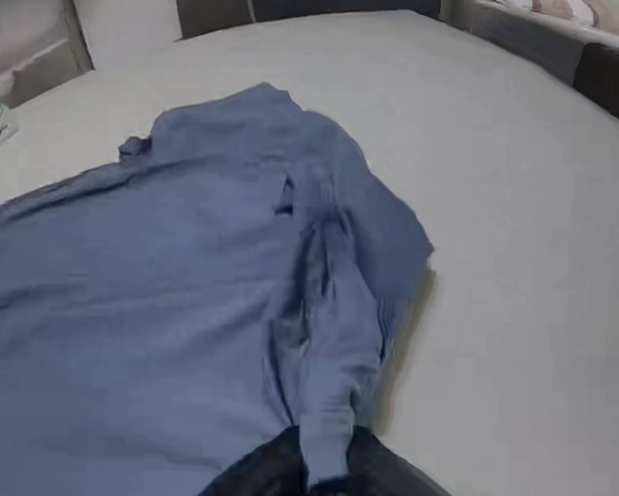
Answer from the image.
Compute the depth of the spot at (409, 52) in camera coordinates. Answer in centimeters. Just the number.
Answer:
53.9
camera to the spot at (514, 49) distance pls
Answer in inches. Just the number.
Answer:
64.6
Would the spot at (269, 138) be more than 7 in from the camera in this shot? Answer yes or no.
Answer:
yes
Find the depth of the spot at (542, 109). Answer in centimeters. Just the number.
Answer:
35.0
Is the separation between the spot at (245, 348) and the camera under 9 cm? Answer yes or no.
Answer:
no
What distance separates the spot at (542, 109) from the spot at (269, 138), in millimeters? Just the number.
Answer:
341
